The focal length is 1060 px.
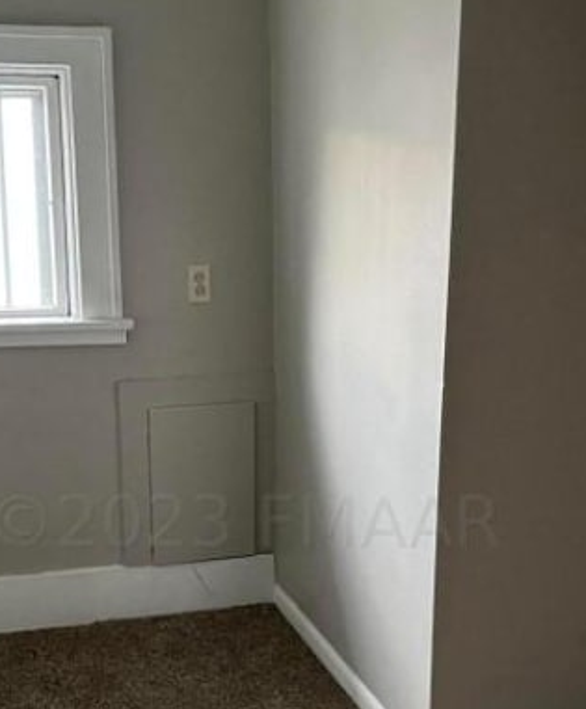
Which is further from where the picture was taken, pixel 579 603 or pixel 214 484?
pixel 214 484

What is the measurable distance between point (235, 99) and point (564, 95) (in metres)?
1.23

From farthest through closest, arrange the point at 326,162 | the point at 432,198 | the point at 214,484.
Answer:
the point at 214,484 → the point at 326,162 → the point at 432,198

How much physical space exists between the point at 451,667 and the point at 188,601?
1.23 metres

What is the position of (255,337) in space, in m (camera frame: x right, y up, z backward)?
(-0.12, 0.05, -3.32)

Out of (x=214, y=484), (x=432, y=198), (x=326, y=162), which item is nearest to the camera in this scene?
(x=432, y=198)

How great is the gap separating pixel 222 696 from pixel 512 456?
111 centimetres

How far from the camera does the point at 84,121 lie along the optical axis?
3.04 m

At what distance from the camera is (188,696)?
2832 millimetres

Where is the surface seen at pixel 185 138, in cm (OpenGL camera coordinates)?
(-32, 63, -315)

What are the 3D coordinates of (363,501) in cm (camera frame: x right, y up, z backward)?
(18, -38, -273)

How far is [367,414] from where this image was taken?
8.75ft

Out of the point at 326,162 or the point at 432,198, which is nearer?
the point at 432,198

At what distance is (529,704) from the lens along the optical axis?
244 centimetres

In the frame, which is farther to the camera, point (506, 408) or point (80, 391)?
point (80, 391)

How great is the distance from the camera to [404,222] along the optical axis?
2.39 m

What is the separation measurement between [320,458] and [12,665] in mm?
1079

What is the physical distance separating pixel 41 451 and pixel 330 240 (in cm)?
111

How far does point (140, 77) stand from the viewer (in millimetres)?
3085

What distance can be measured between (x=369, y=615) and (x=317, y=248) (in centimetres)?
100

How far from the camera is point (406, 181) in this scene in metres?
2.37

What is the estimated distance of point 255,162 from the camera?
3218mm

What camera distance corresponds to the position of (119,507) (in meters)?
3.29
